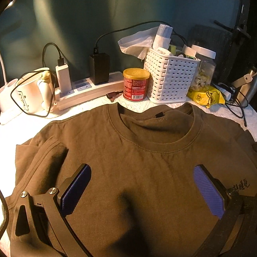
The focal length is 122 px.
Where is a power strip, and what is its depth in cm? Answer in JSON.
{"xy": [88, 91], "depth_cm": 23.1}
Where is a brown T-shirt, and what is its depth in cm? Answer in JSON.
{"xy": [143, 164], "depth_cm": 16.1}
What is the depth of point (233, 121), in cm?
24.2
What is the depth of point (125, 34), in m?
0.195
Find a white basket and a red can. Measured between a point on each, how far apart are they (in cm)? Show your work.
White basket: at (171, 77), depth ≈ 22.3 cm
Red can: at (136, 84), depth ≈ 23.4 cm
Gap in the image plane ≈ 7.2 cm
Depth gap = 23.4 - 22.3 = 1.1 cm
Distance = √(gap in the image plane² + depth gap²) = √(7.2² + 1.1²) = 7.3 cm
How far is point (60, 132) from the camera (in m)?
0.171
